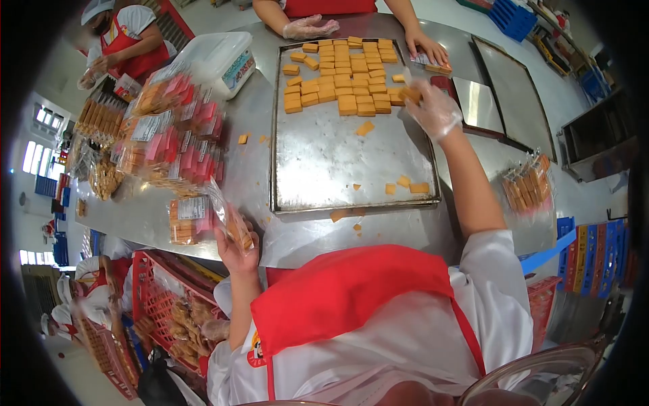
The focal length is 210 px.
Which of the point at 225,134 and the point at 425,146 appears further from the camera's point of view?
the point at 225,134

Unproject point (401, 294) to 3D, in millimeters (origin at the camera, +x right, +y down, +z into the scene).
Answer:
(79, 98, 202)

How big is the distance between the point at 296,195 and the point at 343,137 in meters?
0.148

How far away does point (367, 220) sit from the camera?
39.4cm

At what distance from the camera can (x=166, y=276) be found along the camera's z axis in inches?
35.70

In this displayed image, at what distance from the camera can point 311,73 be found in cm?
42.2

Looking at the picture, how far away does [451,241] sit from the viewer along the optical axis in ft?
1.238

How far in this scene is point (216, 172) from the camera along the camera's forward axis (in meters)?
0.396

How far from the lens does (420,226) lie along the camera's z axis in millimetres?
385

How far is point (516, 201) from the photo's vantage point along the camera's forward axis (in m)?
0.340

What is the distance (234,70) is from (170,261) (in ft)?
4.035

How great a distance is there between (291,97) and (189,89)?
8.60 inches

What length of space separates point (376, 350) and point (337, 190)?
0.277 metres

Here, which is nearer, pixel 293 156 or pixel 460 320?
pixel 460 320

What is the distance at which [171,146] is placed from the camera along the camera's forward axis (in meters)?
0.266

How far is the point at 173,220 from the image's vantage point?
1.244ft

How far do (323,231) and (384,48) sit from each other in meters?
0.477

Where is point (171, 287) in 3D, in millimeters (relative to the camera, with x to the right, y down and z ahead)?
(-946, 498, 901)

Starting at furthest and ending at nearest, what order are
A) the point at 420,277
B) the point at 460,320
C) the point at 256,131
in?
1. the point at 256,131
2. the point at 420,277
3. the point at 460,320

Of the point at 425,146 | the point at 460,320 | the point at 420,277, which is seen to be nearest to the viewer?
the point at 460,320

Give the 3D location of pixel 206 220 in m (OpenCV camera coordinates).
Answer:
(-0.266, 0.035, 0.392)

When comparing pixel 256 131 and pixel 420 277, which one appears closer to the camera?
pixel 420 277

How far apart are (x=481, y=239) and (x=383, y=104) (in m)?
0.322
